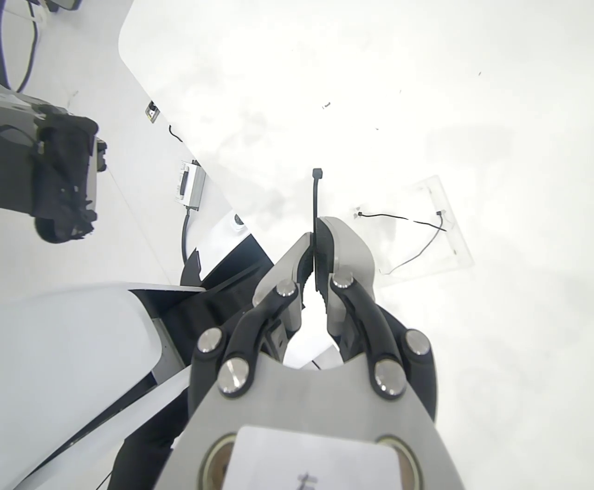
Estimate the camera's range to the spot at x=208, y=237. Report lengths in inches.
=> 31.1 inches.
What's the distance to the spot at x=282, y=237 from the camera position? Report lengths in inches.
=> 12.2 inches.
Kindly provide the distance between the spot at x=282, y=237 and the spot at x=510, y=15. Report lengths in inches.
=> 13.8 inches.
Is the spot at x=460, y=430 nearer than 6 inches to the camera or not? Answer yes or no.
=> No.
